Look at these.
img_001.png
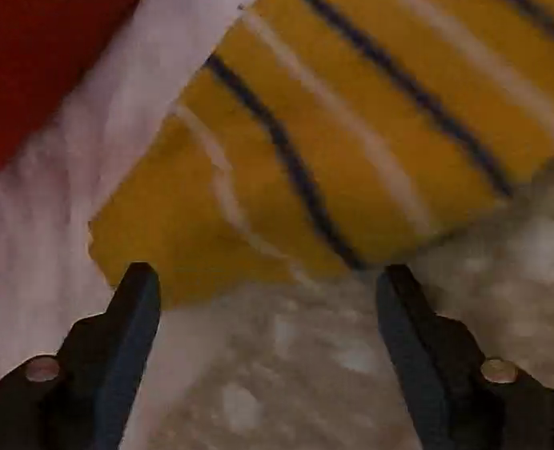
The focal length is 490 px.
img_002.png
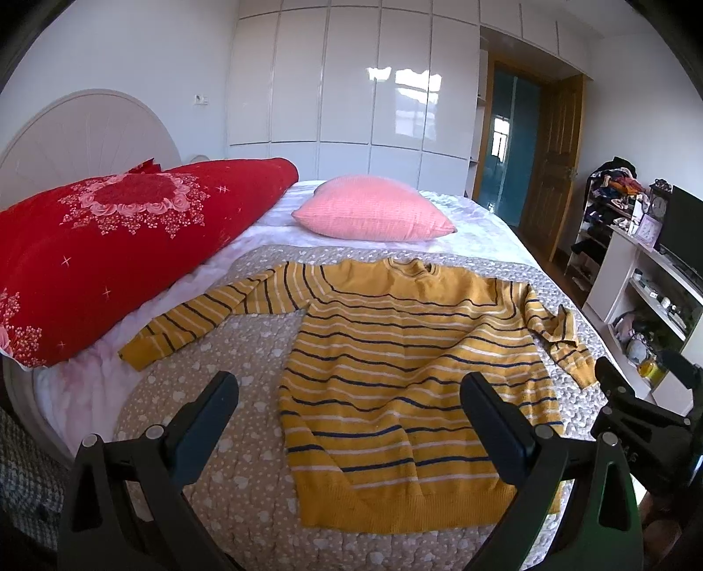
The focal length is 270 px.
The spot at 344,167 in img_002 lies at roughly 203.6 centimetres from the camera.
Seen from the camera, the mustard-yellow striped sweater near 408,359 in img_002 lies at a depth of 37.7 centimetres.
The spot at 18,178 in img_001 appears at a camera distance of 23.7 centimetres.
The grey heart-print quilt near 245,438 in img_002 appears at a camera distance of 25.4 centimetres.
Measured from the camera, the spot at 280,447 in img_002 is 25.3 centimetres away.
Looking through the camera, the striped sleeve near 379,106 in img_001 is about 11.5 centimetres away.
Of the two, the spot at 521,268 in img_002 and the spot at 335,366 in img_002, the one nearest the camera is the spot at 335,366 in img_002.
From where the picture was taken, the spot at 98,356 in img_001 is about 8.5 centimetres away.
